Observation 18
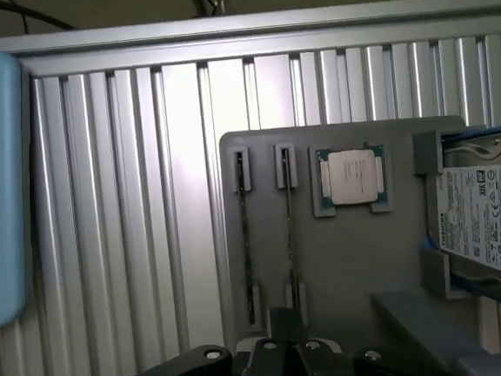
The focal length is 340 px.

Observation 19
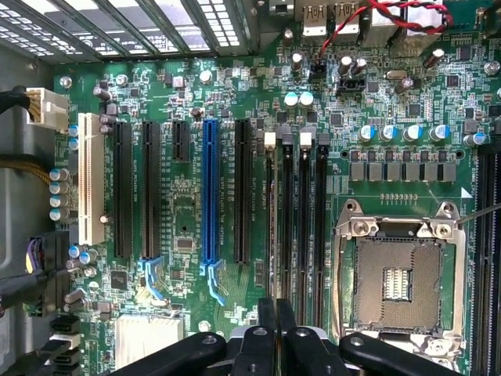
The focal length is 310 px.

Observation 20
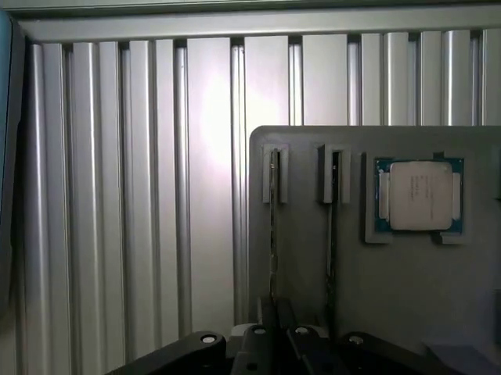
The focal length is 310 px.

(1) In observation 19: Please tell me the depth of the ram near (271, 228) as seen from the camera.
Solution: 7.7 inches
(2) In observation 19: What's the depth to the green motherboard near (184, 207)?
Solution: 8.1 inches
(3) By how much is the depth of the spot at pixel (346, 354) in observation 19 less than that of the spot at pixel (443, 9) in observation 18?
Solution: 7.8 inches
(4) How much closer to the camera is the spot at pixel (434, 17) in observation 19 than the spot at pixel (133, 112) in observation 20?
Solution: 2.4 inches
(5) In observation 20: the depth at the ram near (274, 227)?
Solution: 7.8 inches
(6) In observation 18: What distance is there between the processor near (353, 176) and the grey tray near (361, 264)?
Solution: 3.0 inches
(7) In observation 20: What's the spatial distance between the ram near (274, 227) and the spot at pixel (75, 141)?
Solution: 6.0 inches
